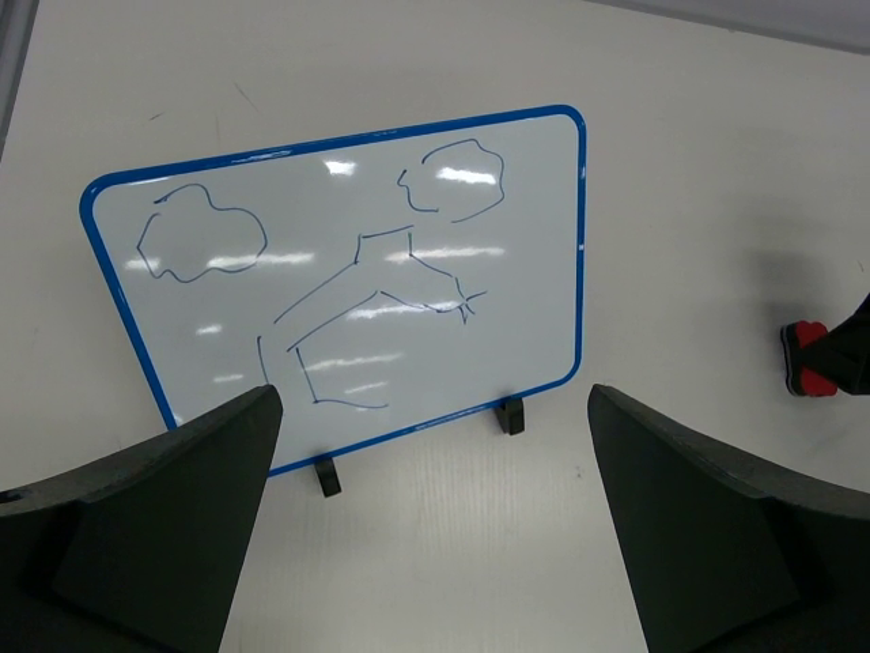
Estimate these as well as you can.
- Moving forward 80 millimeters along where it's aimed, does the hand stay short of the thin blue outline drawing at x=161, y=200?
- Yes.
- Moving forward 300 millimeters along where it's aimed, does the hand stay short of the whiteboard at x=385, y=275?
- No.
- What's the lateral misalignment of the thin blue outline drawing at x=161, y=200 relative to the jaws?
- Roughly 5.6 inches to the left.
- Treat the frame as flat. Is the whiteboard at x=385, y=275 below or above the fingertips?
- The whiteboard at x=385, y=275 appears above the fingertips in the frame.
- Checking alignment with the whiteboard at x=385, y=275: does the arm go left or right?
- left
